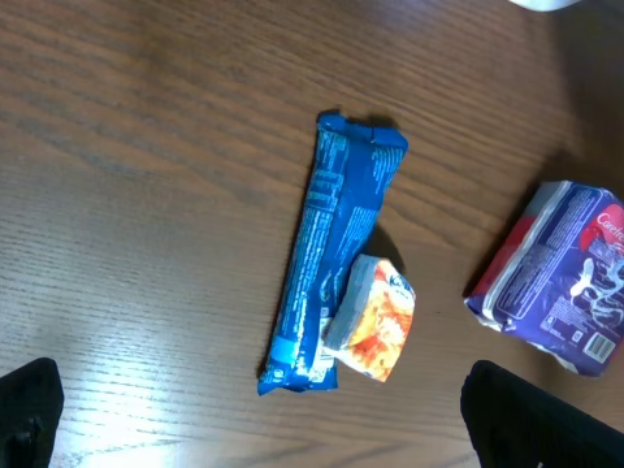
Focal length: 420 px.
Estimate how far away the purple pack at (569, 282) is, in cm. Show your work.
Physical span ≈ 12.6 cm
Edge pixels: (530, 342), (622, 202)
Apparent span = √((622 - 530)² + (342 - 202)²) = 168 px
Depth = focal length · physical span / apparent span = 420 · 12.6 / 168 = 31.5 cm
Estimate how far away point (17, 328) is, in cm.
26.0
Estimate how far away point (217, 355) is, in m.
0.30
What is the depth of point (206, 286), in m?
0.29
